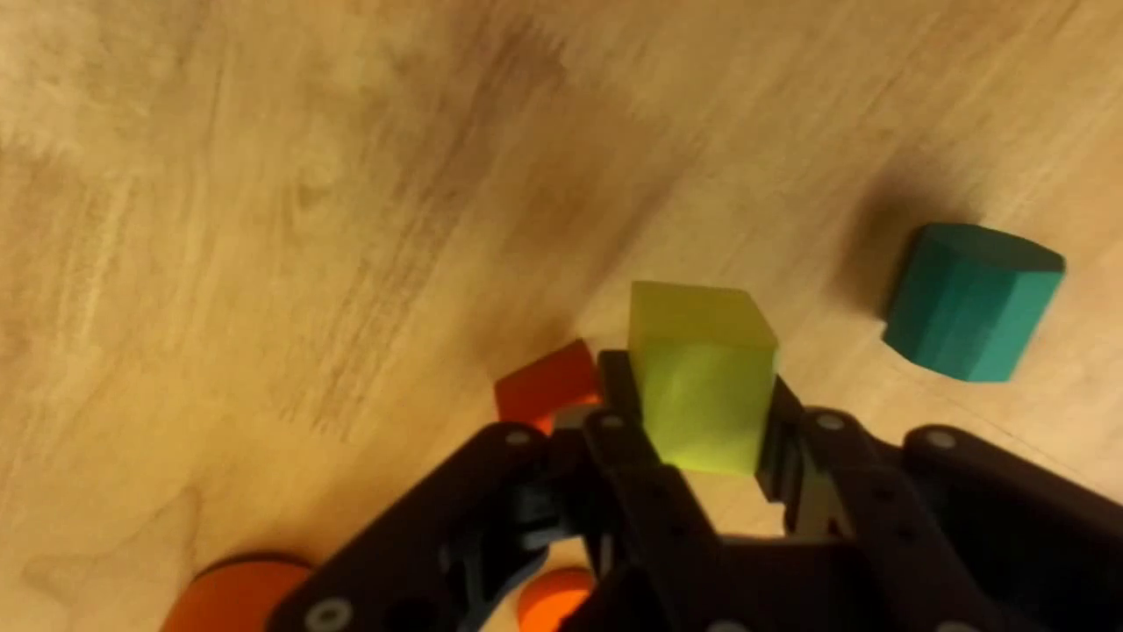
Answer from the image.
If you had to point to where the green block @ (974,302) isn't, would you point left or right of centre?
Left

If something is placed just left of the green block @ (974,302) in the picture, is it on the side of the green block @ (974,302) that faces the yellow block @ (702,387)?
Yes

